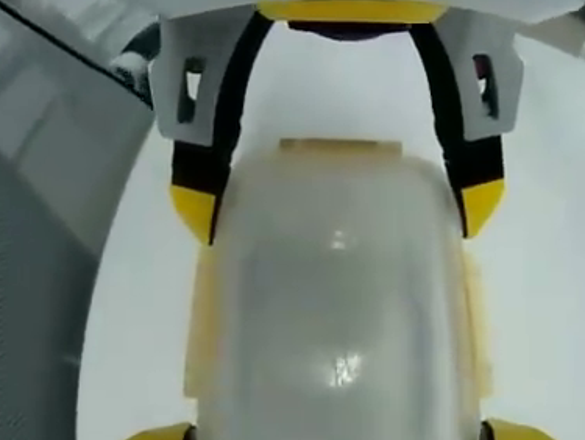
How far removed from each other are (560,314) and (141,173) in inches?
13.84

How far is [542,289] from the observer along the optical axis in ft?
0.601

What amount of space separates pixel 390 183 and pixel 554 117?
280mm

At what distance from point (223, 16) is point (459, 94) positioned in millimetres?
78

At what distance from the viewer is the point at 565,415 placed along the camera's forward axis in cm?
13.4

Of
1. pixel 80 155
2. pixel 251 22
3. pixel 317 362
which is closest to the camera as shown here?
pixel 251 22

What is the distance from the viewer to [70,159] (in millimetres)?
265

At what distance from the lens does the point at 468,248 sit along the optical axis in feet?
0.671

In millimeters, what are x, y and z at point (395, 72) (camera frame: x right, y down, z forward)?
(102, -160, 313)

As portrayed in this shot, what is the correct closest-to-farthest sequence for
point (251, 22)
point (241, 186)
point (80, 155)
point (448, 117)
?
1. point (251, 22)
2. point (448, 117)
3. point (241, 186)
4. point (80, 155)

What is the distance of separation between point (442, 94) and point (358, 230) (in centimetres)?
8.8

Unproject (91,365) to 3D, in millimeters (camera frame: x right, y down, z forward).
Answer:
(-145, 94, 184)

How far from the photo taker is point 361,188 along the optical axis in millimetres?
182

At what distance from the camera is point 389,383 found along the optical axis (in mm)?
134

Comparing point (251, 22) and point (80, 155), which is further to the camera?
point (80, 155)

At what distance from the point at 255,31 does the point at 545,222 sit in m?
0.251

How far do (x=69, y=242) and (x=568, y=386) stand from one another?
1.329ft

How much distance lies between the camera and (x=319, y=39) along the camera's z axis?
0.357 meters

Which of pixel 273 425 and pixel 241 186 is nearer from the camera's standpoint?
pixel 273 425

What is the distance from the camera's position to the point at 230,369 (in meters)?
0.145

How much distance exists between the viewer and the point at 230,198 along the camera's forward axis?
185 mm

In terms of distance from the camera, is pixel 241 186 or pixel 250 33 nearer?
pixel 250 33

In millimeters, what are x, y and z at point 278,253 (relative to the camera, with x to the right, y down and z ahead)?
(-7, 17, 171)
